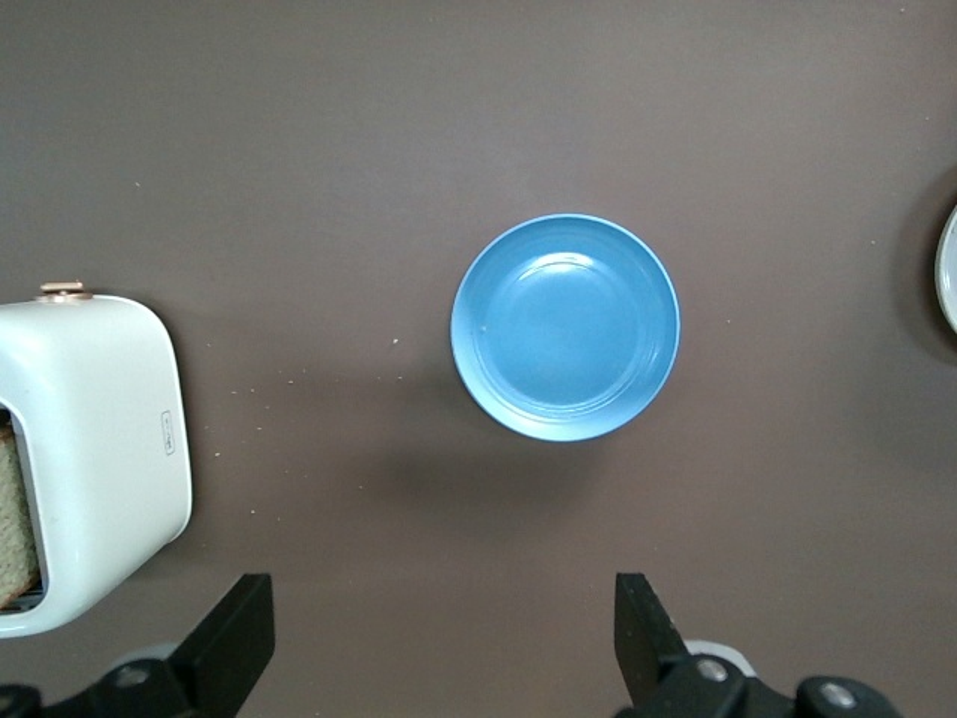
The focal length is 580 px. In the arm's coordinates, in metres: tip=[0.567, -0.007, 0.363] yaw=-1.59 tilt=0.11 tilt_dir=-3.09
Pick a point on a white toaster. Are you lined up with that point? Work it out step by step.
White toaster: pixel (91, 397)
Going straight down, the gripper lands at: (468, 357)
Error right in the image ≈ -0.258 m
Error up in the image ≈ -0.001 m
Image right, in the arm's axes = (cos(yaw), sin(yaw)) = (cos(-1.59), sin(-1.59)) = (-0.019, -1.000)
Image up, in the arm's axes = (-sin(yaw), cos(yaw)) = (1.000, -0.019)
Move = error right * image right + error up * image up = -0.258 * (-0.019, -1.000) + (-0.001) * (1.000, -0.019) = (0.004, 0.258) m
Goal = tip + move = (0.567, -0.007) + (0.004, 0.258) = (0.571, 0.251) m
Distance to move = sqrt(0.004^2 + 0.258^2) = 0.258 m
Lined up (within 0.02 m)? 0.258 >= 0.02, so no
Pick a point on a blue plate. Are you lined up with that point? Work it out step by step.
Blue plate: pixel (565, 325)
Going straight down, the gripper lands at: (468, 357)
Error right in the image ≈ 0.088 m
Error up in the image ≈ 0.025 m
Image right, in the arm's axes = (cos(yaw), sin(yaw)) = (cos(-1.59), sin(-1.59)) = (-0.019, -1.000)
Image up, in the arm's axes = (-sin(yaw), cos(yaw)) = (1.000, -0.019)
Move = error right * image right + error up * image up = 0.088 * (-0.019, -1.000) + 0.025 * (1.000, -0.019) = (0.023, -0.088) m
Goal = tip + move = (0.567, -0.007) + (0.023, -0.088) = (0.590, -0.095) m
Distance to move = sqrt(0.023^2 + (-0.088)^2) = 0.091 m
Lined up (within 0.02 m)? 0.091 >= 0.02, so no
